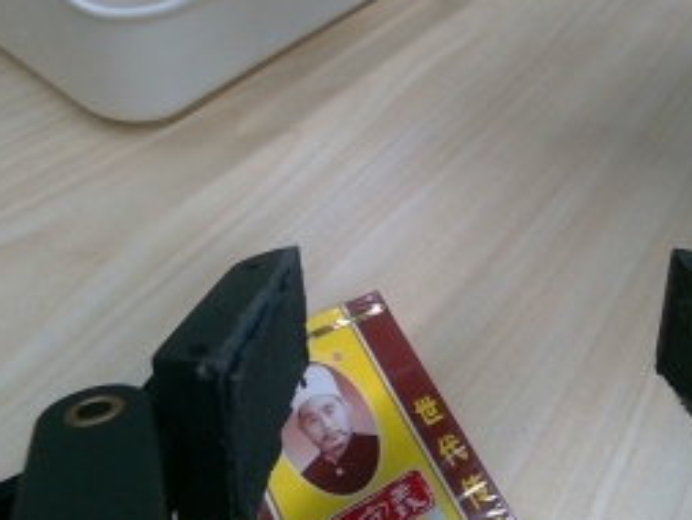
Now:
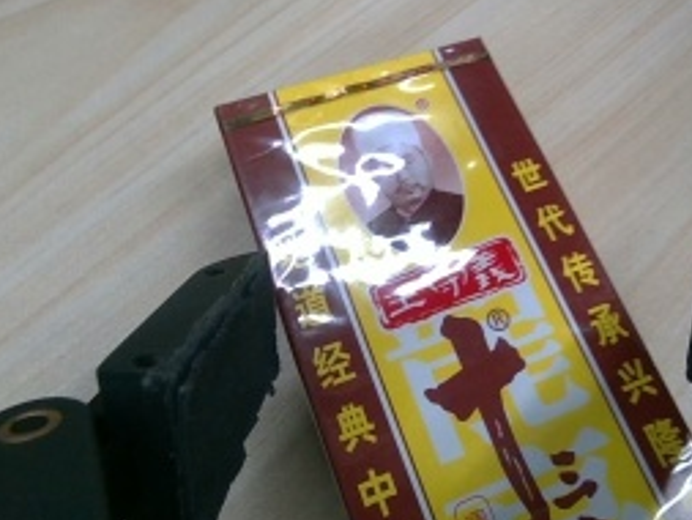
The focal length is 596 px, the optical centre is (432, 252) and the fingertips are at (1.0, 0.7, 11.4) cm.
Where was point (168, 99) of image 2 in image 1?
[95, 352]
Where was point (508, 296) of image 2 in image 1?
out of view
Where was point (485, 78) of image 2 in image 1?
[385, 327]
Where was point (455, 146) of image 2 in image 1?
[366, 391]
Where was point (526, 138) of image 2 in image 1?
[423, 377]
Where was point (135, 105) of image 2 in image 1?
[63, 360]
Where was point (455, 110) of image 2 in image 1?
[364, 359]
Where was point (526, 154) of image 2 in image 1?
[424, 392]
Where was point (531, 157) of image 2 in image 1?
[429, 394]
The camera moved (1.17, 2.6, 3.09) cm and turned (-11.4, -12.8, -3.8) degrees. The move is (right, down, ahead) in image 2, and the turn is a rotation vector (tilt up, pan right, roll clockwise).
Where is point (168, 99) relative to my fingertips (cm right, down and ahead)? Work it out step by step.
In image 1: (95, 352)
Lens distortion: small
With the camera's turn undone = (95, 352) rotated by (11.4, 12.8, 3.8) degrees = (254, 212)
Shift in y = 212 − 99 = 113 px
Pixels from centre = 212 − 252 = -40 px
Depth = (focal length × move down − pixels from centre × move ahead) ÷ shift = (596 × 2.6 − (-40) × 3.09) ÷ 113 = (1549.6 − (-123.6)) ÷ 113 = 1673.2 ÷ 113 = 14.8 cm
Right of the camera = (x − centre x) × depth ÷ focal length = (168 − 432) × 14.8 ÷ 596 = -6.6 cm
Down from the camera = (y − centre y) × depth ÷ focal length = (99 − 252) × 14.8 ÷ 596 = -3.8 cm
Offset = (right, down, depth) − fingertips = (-6.6, -3.8, 14.8) − (1.0, 0.7, 11.4) = (-7.6, -4.5, 3.4) cm
Between the fingers? no
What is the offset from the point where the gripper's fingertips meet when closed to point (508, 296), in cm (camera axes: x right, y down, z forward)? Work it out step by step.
In image 1: out of view, so can't triangulate
Depth ≈ 10.8 cm
Right of the camera = (x − centre x) × depth ÷ focal length = (508 − 432) × 10.8 ÷ 596 = 1.4 cm
Down from the camera = (y − centre y) × depth ÷ focal length = (296 − 252) × 10.8 ÷ 596 = 0.8 cm
Offset = (right, down, depth) − fingertips = (1.4, 0.8, 10.8) − (1.0, 0.7, 11.4) = (0.4, 0.1, -0.6) cm
Between the fingers? yes
